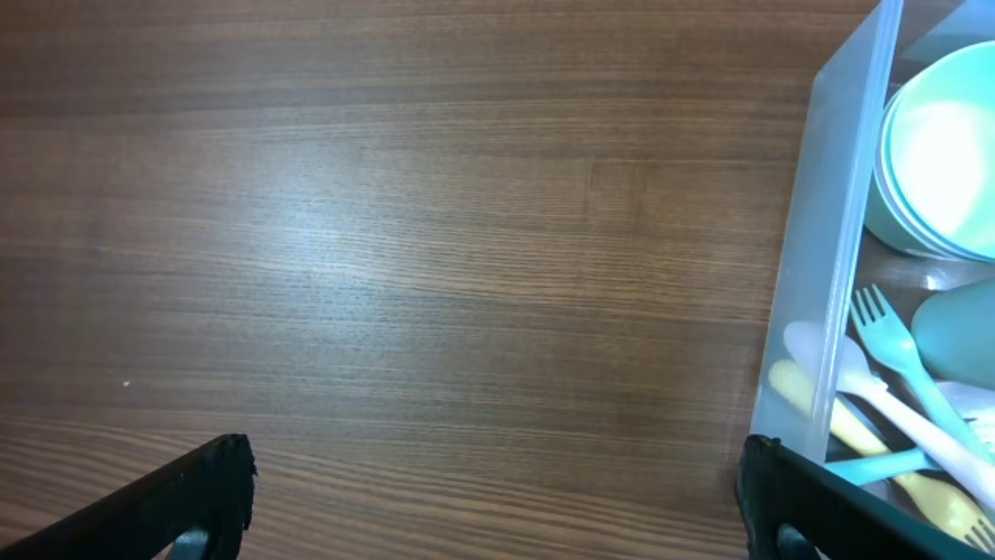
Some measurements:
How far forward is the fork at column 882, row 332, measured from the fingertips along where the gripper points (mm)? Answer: 198 millimeters more.
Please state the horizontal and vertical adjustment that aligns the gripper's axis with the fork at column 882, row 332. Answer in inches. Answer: Shift 9.5 inches to the right and 3.7 inches down.
